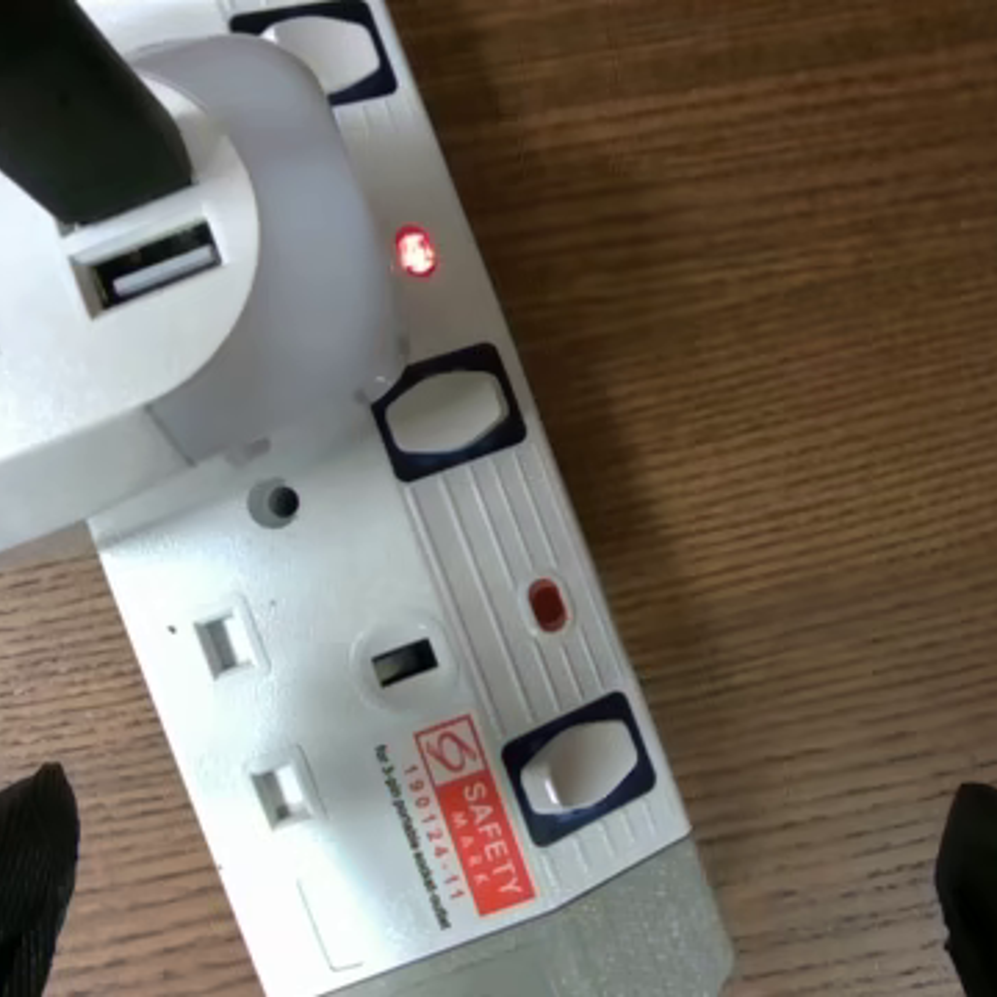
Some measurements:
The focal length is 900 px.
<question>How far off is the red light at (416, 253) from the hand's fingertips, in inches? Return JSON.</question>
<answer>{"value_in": 2.9}</answer>
